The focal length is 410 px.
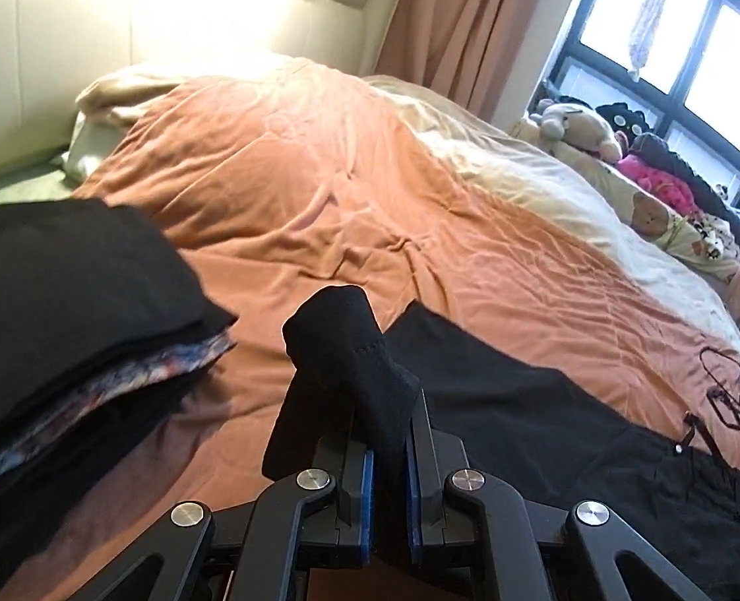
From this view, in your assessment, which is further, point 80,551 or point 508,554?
point 80,551

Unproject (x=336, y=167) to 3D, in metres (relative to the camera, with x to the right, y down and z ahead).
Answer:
(-0.055, -0.215, 0.637)

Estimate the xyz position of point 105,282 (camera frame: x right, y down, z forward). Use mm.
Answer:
(-155, -10, 203)

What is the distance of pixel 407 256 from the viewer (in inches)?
22.95

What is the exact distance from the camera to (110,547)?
0.622 ft

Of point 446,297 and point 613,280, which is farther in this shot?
point 613,280

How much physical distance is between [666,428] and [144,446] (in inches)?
25.51

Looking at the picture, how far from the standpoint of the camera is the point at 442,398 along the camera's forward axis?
0.401 meters

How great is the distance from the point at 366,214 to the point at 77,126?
0.499 metres

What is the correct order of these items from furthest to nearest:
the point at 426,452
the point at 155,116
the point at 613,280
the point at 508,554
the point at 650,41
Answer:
the point at 650,41
the point at 613,280
the point at 155,116
the point at 426,452
the point at 508,554

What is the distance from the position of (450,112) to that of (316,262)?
0.904m

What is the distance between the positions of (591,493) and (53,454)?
0.460 m

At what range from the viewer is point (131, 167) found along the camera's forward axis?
421 millimetres

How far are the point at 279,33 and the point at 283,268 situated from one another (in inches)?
31.83

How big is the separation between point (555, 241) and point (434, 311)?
1.596ft

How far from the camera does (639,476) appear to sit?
0.381 m

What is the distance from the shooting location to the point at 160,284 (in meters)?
0.238

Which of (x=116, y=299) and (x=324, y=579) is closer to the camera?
(x=116, y=299)

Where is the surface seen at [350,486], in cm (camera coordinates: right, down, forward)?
(-0.4, 3.6, 7.4)

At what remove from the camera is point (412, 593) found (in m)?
0.233

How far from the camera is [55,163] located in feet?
1.669

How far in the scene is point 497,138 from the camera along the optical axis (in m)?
1.192

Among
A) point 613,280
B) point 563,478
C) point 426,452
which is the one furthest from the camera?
point 613,280
